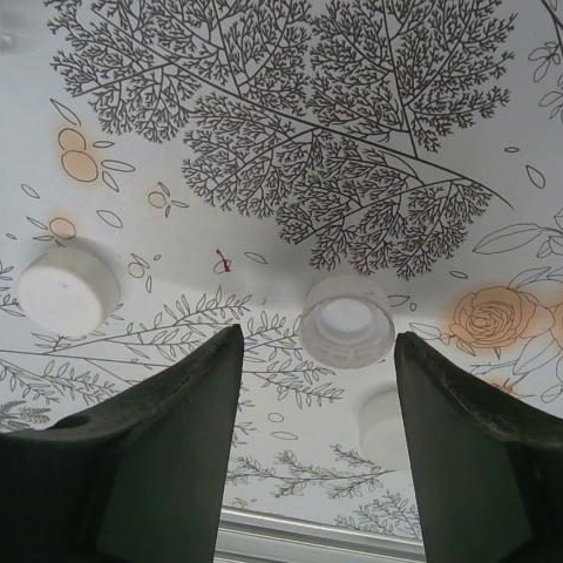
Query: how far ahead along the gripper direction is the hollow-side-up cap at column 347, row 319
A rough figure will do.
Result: 8 millimeters
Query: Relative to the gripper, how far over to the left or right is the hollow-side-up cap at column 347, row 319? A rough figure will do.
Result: 10 millimeters right
